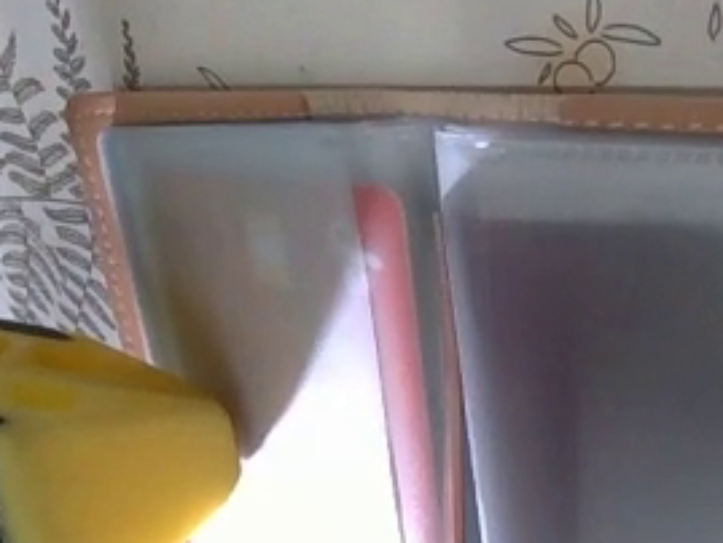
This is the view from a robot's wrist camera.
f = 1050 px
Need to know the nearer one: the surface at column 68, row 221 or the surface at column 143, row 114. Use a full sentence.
Of the two, the surface at column 68, row 221 and the surface at column 143, row 114, the one nearest the camera is the surface at column 143, row 114.
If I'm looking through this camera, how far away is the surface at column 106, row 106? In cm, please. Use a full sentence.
The camera sees the surface at column 106, row 106 at a depth of 18.1 cm.
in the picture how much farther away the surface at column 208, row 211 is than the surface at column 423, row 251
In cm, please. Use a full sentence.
Behind the surface at column 423, row 251, at a greater camera distance, sits the surface at column 208, row 211, by 2.9 cm.
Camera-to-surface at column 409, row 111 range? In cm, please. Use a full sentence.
The camera sees the surface at column 409, row 111 at a depth of 13.4 cm.
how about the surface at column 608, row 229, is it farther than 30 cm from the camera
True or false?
False
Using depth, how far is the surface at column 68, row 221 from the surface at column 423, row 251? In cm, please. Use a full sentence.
The Euclidean distance from the surface at column 68, row 221 to the surface at column 423, row 251 measures 10.0 cm.
